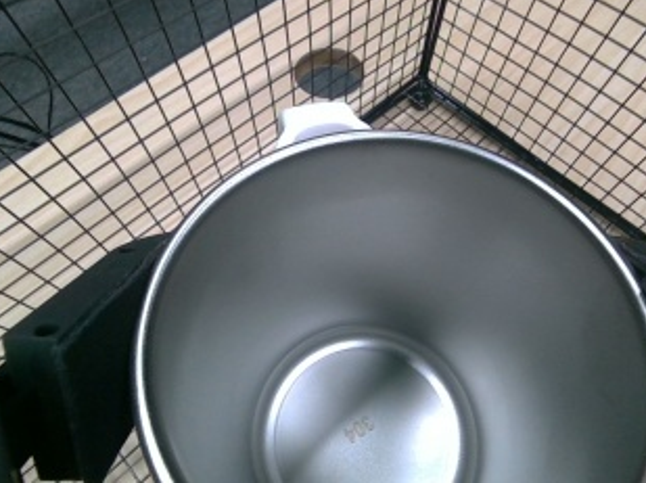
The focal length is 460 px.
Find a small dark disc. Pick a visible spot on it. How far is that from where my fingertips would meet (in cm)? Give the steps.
Where the fingertips would meet: pixel (388, 262), depth: about 11.4 cm
Small dark disc: pixel (327, 72), depth: about 32.2 cm
Ahead = object depth - fingertip depth = 32.2 - 11.4 = 20.8 cm
Right of the fingertips: about -2.5 cm
Down from the fingertips: about -12.1 cm
Straight-line distance = sqrt(ahead^2 + right^2 + down^2) = sqrt(20.8^2 + (-2.5)^2 + (-12.1)^2) = 24.2 cm
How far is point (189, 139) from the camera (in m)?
0.290
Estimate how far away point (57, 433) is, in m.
0.060
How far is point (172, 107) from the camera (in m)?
0.304
